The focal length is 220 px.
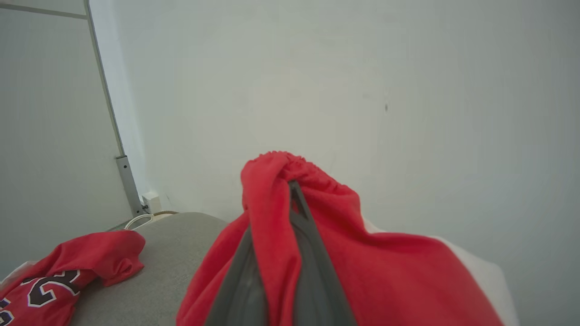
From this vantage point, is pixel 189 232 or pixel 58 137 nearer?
pixel 189 232

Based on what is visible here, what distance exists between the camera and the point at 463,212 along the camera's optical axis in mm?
317

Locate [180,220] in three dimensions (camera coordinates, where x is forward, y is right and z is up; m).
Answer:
(0.519, -0.260, -0.092)

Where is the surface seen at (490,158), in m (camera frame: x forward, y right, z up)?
(0.284, 0.259, 0.029)

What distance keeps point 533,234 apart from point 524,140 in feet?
0.41

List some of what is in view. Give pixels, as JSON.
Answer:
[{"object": "red fabric", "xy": [385, 272]}]

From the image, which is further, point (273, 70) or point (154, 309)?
point (273, 70)

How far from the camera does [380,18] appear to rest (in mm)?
314

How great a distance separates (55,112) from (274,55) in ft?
2.54

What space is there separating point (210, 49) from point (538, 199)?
654 mm

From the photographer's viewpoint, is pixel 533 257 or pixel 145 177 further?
pixel 145 177

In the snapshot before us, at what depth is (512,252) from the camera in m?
0.29

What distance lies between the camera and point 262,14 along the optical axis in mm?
420

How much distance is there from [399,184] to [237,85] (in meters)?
0.40

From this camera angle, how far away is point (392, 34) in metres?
0.31

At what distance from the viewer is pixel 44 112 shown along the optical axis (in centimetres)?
66.0

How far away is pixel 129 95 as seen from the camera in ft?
2.66

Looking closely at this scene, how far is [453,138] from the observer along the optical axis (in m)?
0.30
